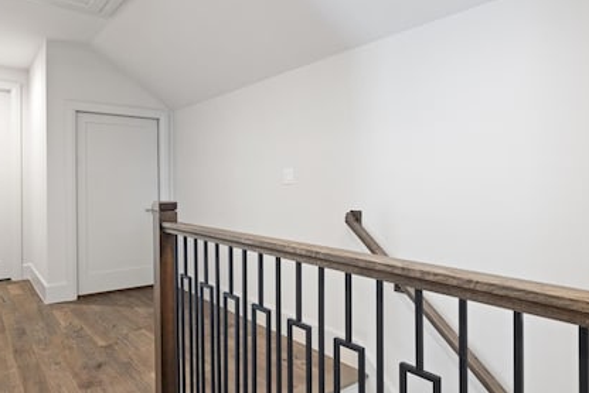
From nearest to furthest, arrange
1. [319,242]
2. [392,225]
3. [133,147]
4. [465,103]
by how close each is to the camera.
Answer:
[465,103] < [392,225] < [319,242] < [133,147]

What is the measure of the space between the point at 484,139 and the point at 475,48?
0.43 meters

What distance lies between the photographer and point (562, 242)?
164 centimetres

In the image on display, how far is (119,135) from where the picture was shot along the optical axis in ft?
15.2

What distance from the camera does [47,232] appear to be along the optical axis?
13.6 ft

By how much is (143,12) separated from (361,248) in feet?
8.00

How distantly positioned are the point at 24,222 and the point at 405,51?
4.78 metres

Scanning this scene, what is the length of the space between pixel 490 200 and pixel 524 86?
51cm

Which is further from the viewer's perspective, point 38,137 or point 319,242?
point 38,137

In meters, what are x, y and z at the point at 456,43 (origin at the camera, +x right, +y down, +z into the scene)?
(0.78, -0.74, 1.99)

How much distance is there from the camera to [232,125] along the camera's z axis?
149 inches

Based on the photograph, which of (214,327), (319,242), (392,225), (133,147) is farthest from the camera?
(133,147)

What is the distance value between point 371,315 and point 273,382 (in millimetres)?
686

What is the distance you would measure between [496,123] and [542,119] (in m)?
0.20

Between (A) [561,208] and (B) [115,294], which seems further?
(B) [115,294]

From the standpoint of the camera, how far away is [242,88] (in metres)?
3.61

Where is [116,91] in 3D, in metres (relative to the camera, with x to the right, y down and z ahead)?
(-1.82, -1.09, 4.50)

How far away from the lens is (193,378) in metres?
1.87

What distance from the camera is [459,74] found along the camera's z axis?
1984 millimetres

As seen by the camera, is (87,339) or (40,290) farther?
(40,290)

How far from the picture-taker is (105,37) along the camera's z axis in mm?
3975

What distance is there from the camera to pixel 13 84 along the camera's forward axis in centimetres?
500

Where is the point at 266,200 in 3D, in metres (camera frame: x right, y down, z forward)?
(-0.21, 0.02, 3.33)
